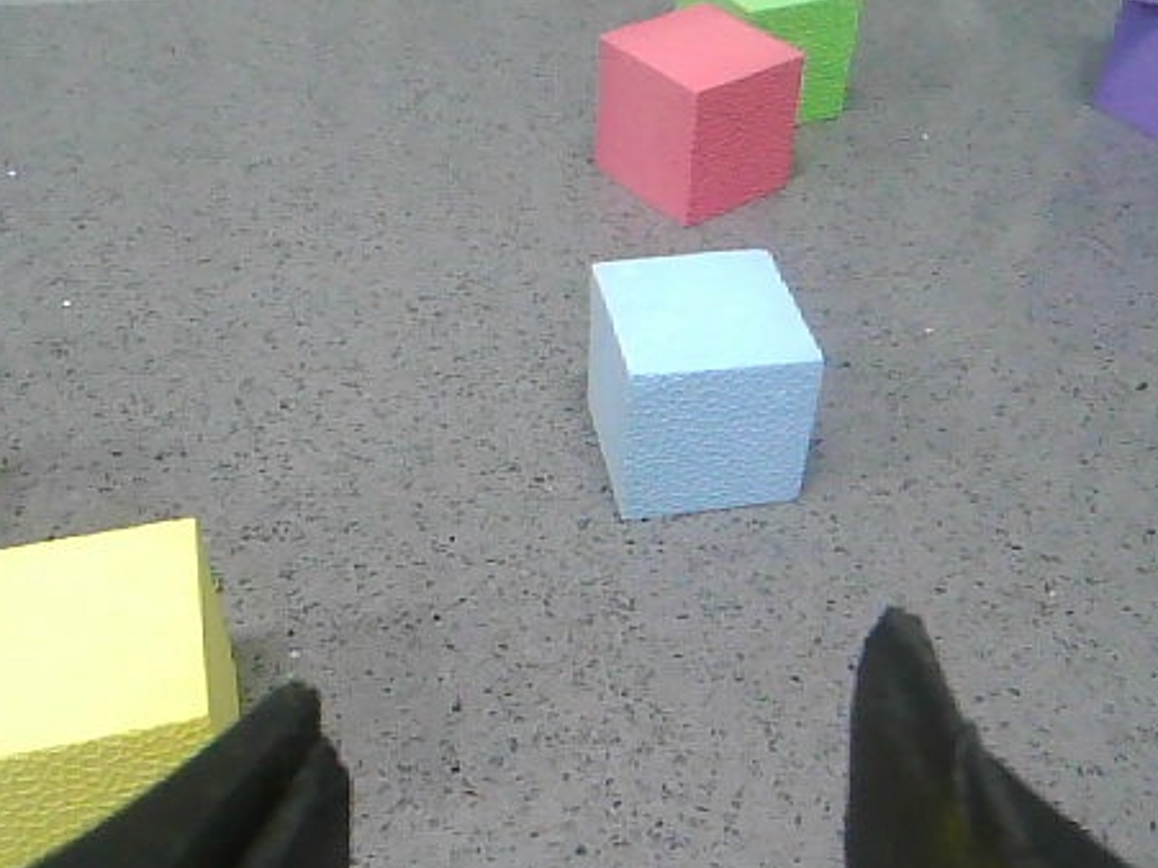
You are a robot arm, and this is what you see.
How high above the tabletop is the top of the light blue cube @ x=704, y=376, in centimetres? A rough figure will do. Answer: It reaches 6 centimeters.
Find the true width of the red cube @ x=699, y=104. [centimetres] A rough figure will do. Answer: That'd be about 8 centimeters.
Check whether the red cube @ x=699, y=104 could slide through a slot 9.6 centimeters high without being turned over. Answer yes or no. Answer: Yes
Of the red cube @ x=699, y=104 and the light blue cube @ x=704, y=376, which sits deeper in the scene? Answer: The more distant is the red cube.
